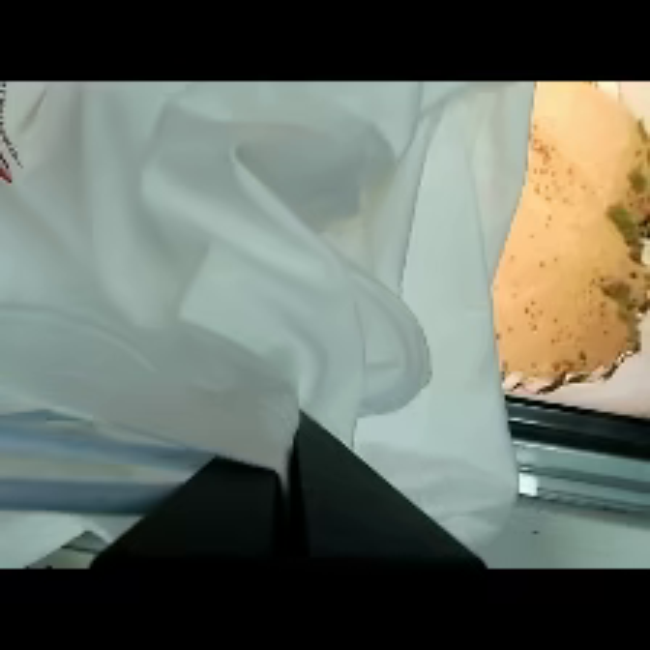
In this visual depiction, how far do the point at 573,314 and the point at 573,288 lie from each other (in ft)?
0.051

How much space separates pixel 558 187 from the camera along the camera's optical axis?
0.357 m

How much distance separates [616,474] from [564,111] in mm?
221

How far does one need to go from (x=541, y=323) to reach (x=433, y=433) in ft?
0.291

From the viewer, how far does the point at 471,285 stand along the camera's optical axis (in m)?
0.367

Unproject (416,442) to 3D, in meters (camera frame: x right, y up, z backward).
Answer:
(0.080, -0.049, -0.398)

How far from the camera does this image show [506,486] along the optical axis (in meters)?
0.409

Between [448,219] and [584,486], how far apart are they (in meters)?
0.198

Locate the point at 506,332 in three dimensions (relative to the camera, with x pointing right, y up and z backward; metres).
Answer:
(0.130, 0.017, -0.387)

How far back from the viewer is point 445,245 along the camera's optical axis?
35.6 centimetres

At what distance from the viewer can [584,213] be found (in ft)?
1.183

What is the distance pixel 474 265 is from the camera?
0.363 metres

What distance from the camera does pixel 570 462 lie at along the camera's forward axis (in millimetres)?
417

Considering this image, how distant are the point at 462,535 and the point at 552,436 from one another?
0.273 feet

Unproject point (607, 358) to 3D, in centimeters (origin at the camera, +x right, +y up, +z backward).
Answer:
(19.0, 0.1, -38.9)

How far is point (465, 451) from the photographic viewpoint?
0.400m

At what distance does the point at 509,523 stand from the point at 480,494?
0.040 meters

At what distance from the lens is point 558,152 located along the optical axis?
35.1 centimetres
